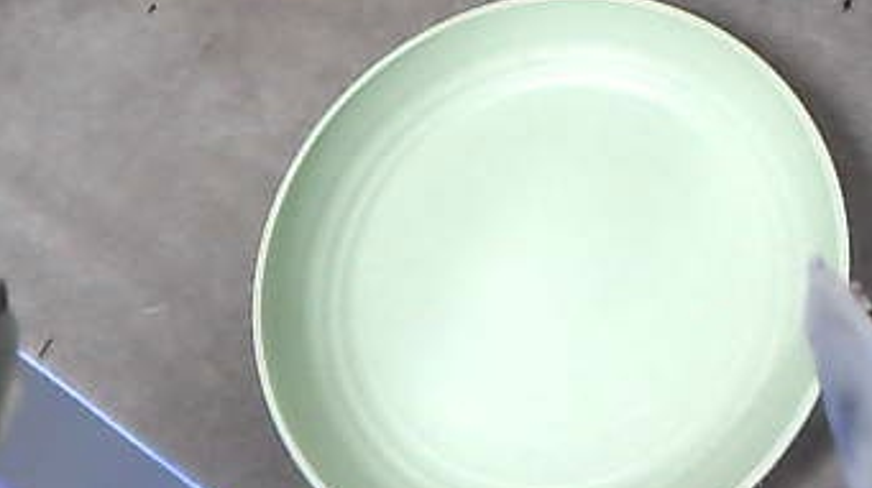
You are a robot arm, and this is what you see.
end effector tip to the plate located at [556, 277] distance: 0.264 m
